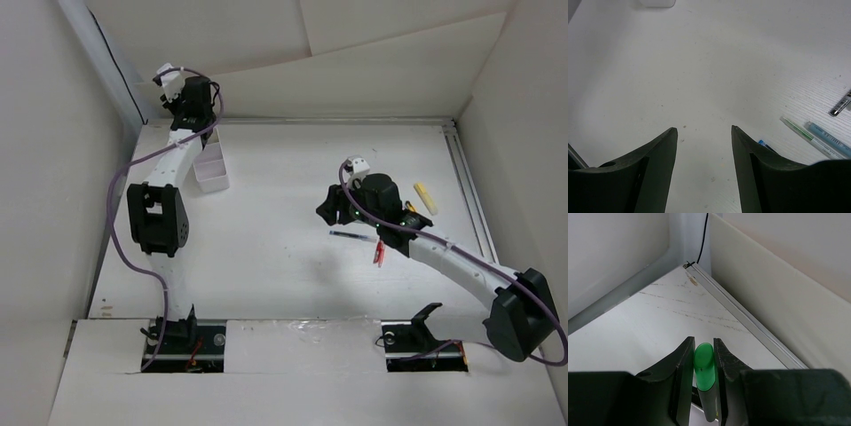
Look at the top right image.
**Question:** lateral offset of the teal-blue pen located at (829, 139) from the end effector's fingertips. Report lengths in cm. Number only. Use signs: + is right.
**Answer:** 17.4

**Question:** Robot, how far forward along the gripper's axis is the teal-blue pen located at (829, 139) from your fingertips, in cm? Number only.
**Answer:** 4.1

